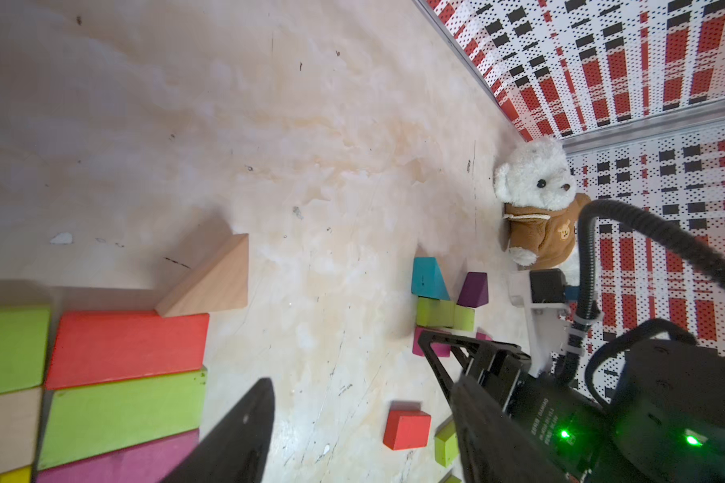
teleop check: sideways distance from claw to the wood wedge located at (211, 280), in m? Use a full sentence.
Measured left/right from the fingertips, the wood wedge located at (211, 280) sits 0.081 meters left.
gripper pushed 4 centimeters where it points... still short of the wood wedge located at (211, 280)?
Yes.
